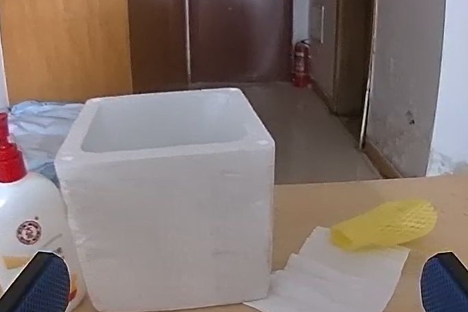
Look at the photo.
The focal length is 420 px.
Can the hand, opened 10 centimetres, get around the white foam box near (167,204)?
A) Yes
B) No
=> B)
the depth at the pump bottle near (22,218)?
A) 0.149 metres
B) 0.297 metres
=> B)
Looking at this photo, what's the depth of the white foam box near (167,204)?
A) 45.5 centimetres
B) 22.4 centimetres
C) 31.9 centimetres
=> C)
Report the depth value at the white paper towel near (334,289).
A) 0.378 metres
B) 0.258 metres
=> A)
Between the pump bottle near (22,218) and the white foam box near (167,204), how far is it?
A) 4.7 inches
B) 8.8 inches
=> A)
